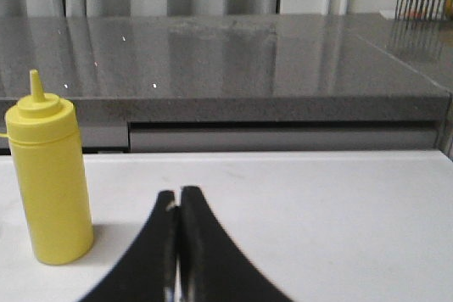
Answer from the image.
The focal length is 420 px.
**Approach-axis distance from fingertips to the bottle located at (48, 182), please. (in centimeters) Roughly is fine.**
24

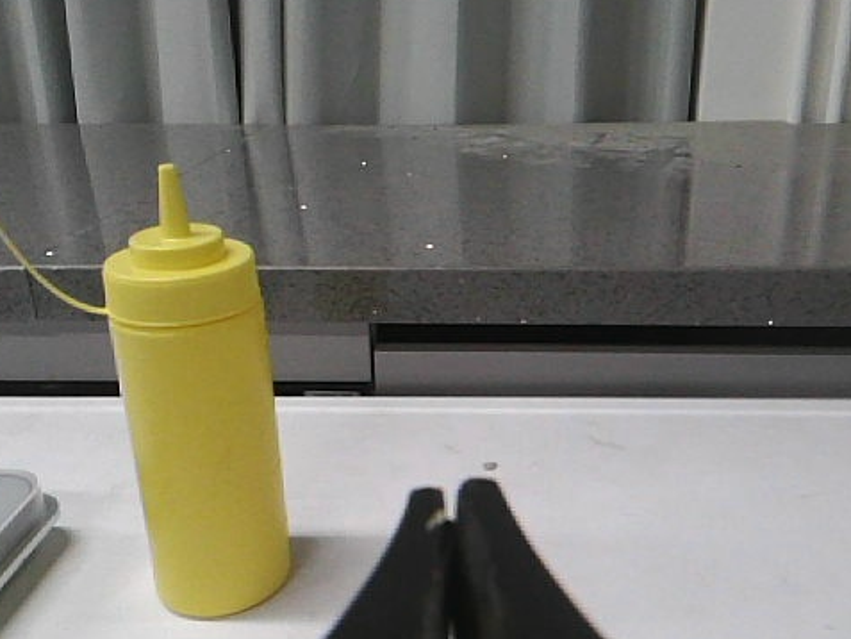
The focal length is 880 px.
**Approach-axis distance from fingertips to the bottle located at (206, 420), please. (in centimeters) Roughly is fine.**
23

